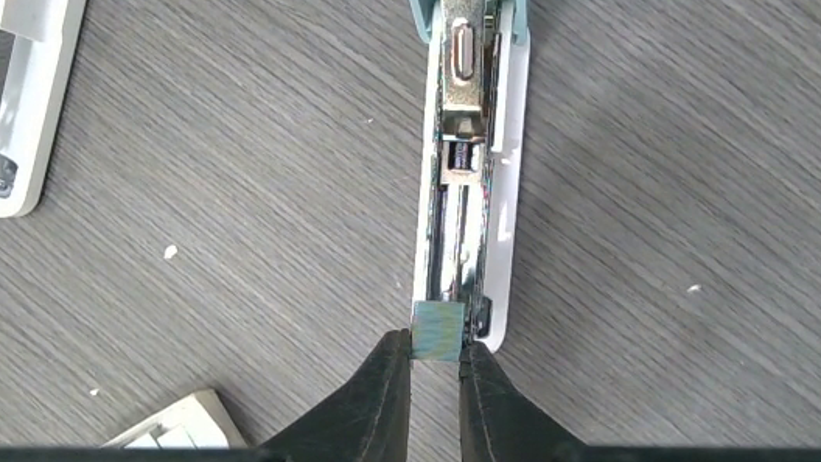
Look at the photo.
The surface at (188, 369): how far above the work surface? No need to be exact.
Its height is 0 mm.
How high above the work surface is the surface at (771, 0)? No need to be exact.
Its height is 0 mm.
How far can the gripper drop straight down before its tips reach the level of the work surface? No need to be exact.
The drop is 48 mm.
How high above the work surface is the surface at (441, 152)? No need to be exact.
Its height is 26 mm.
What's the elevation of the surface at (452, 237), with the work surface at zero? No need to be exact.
It's 28 mm up.
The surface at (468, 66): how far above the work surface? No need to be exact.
It's 38 mm up.
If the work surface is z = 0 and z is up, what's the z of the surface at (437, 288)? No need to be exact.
Its height is 31 mm.
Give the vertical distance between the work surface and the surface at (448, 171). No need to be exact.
Its height is 26 mm.
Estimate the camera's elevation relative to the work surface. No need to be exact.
The camera is at 192 mm.
